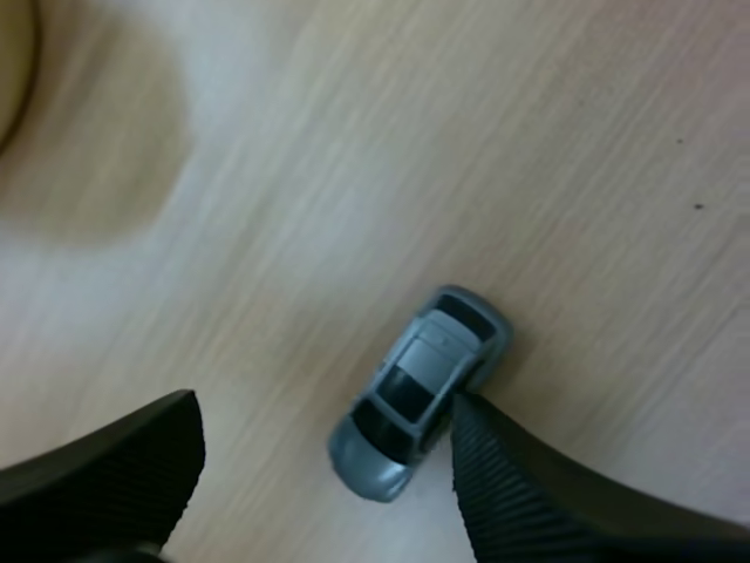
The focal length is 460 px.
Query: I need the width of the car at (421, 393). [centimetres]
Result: Somewhere near 2.3 cm.
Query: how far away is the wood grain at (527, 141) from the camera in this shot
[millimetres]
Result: Its depth is about 128 mm.
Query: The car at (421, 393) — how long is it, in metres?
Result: Approximately 0.065 m.
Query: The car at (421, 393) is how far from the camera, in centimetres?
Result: The car at (421, 393) sits about 11.4 cm away.
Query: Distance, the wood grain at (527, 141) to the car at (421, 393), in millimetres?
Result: Somewhere around 76 mm.
